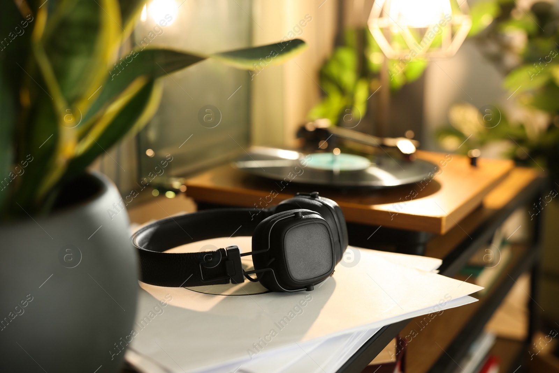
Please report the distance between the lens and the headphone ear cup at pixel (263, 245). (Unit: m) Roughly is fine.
0.73

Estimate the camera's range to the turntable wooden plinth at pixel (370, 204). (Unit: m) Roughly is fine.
0.93

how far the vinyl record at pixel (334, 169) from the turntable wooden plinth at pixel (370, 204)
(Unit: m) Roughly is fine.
0.13

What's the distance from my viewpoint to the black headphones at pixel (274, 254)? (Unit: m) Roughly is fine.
0.73

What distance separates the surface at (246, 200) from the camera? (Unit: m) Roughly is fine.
0.99

